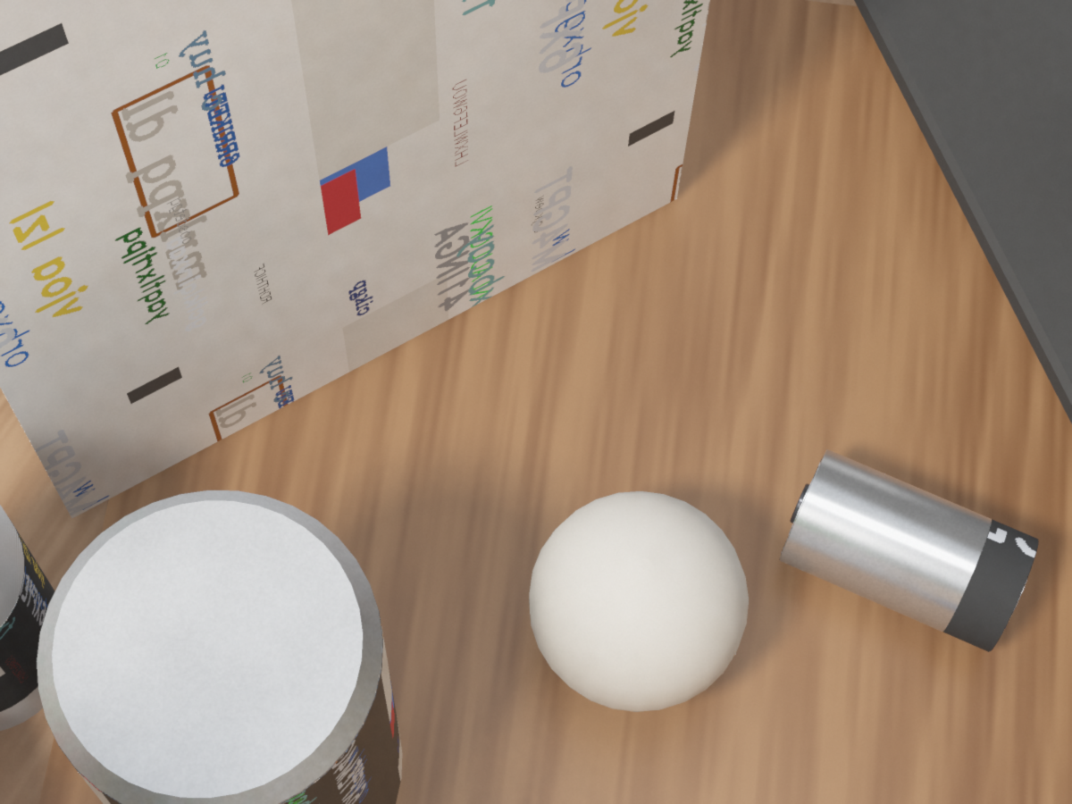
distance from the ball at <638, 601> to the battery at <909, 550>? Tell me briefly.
Somewhere around 3.1 inches.
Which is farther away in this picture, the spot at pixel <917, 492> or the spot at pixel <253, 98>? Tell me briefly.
I'd go with the spot at pixel <917, 492>.
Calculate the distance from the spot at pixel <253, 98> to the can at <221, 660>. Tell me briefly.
Somewhere around 4.7 inches.
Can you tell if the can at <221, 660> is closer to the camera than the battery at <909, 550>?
Yes
